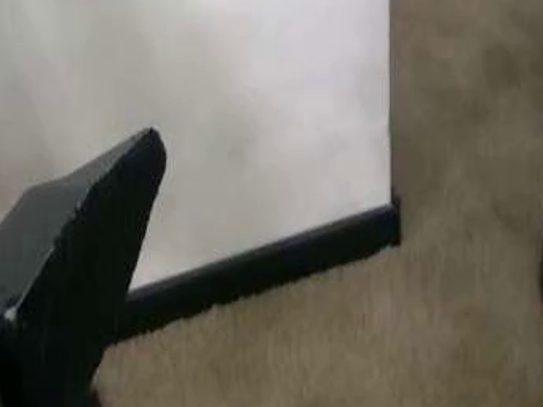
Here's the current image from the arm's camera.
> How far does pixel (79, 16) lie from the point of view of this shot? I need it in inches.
I'd estimate 18.4 in.
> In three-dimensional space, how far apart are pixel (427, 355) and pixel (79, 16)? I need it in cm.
approx 43.1 cm
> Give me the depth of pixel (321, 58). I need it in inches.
21.1 in or so.
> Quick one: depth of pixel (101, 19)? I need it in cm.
It's 47.3 cm away.
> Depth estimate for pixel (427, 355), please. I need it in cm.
It's about 56.1 cm away.
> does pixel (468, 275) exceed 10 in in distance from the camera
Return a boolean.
true
